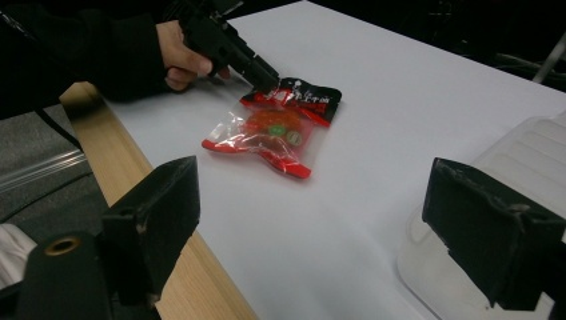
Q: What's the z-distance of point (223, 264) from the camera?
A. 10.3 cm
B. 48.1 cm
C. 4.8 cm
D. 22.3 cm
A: D
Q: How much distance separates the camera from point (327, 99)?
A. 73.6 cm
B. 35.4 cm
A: B
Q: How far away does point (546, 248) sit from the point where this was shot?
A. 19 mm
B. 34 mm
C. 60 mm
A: C
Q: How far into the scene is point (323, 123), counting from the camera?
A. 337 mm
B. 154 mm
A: A
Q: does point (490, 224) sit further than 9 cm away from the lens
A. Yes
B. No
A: B
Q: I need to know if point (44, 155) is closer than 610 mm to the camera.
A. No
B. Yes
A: A
